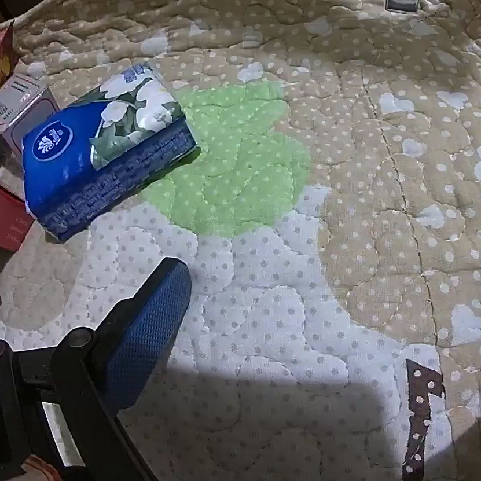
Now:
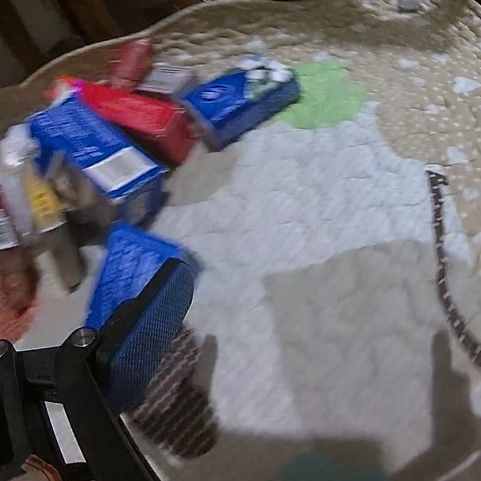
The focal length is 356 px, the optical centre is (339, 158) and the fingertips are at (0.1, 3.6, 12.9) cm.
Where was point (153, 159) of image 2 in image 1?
out of view
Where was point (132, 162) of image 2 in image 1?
out of view
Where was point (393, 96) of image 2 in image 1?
[362, 179]
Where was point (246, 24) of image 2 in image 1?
[147, 10]
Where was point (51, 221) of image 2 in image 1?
out of view
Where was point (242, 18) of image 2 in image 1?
[141, 1]
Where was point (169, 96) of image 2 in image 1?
[3, 137]
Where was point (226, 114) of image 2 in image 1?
[58, 187]
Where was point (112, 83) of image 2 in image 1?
out of view
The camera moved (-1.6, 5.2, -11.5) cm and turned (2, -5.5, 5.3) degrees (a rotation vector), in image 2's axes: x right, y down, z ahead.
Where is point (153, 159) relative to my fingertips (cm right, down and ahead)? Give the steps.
Same point in image 1: out of view, so can't triangulate
Depth by eye: about 19.6 cm
Right of the camera: about -11.4 cm
Down from the camera: about 0.0 cm
From the fingertips = (right, down, depth) - fingertips = (-11.4, 0.0, 19.6) - (0.1, 3.6, 12.9) = (-11.5, -3.6, 6.7) cm
Would closing now pinch that exact spot? no
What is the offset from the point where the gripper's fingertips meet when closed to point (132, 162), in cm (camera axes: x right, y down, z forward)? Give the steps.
Same point in image 1: out of view, so can't triangulate
Depth by eye: about 18.5 cm
Right of the camera: about -12.2 cm
Down from the camera: about 0.2 cm
From the fingertips = (right, down, depth) - fingertips = (-12.2, 0.2, 18.5) - (0.1, 3.6, 12.9) = (-12.3, -3.4, 5.6) cm
Would closing now pinch that exact spot? no
